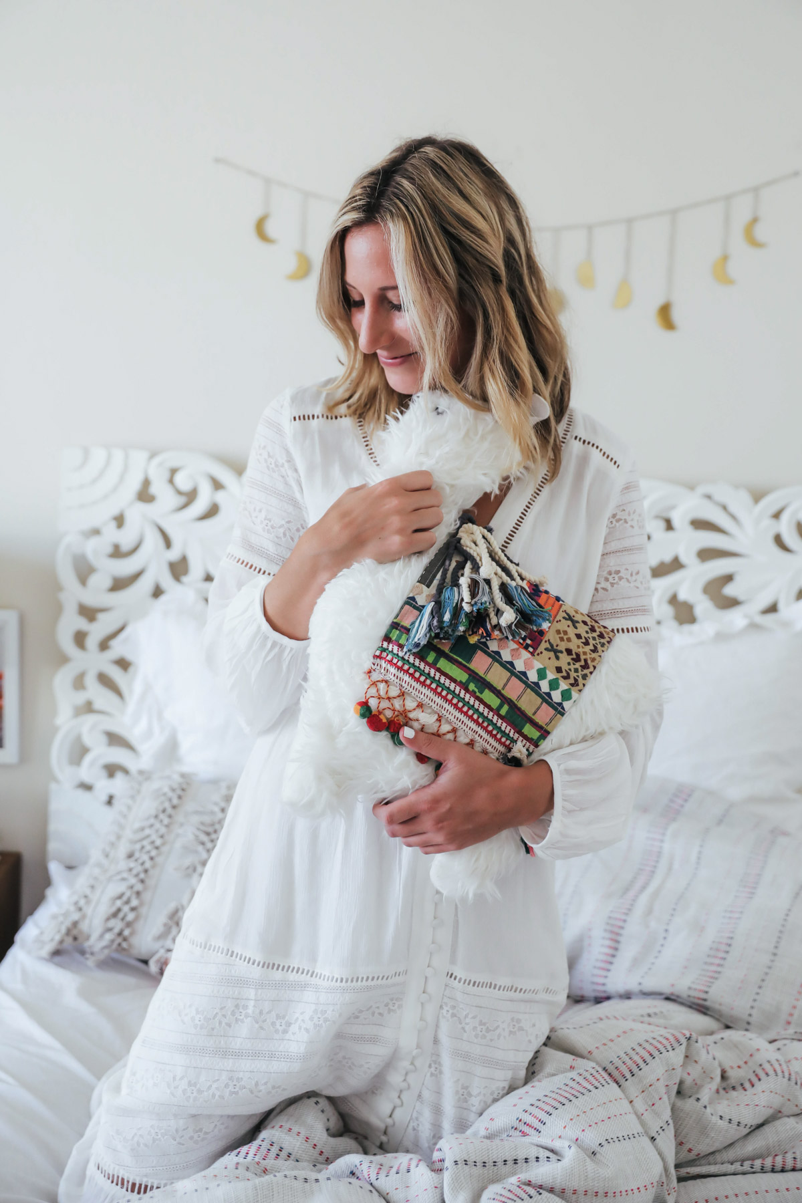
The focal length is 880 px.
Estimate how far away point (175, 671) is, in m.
1.783
